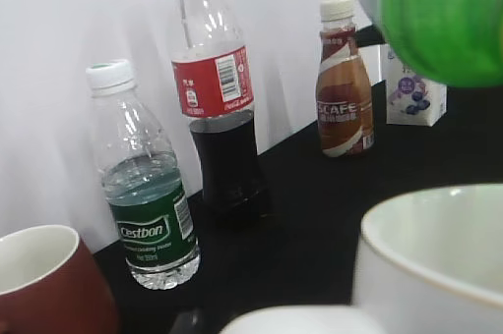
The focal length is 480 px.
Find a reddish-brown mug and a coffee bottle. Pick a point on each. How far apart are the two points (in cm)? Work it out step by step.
Reddish-brown mug: at (31, 313), depth ~ 24.8 cm
Coffee bottle: at (343, 83), depth ~ 45.4 cm
Gap in the image plane ~ 28.0 cm
Depth gap = 45.4 - 24.8 = 20.6 cm
Straight-line distance = sqrt(gap in the image plane**2 + depth gap**2) = sqrt(28.0**2 + 20.6**2) = 34.8 cm
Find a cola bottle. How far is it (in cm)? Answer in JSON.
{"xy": [219, 109], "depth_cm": 35.4}
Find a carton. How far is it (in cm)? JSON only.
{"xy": [415, 92], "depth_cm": 50.2}
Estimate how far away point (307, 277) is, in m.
0.33
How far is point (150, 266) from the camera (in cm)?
33.4
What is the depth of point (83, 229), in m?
0.41
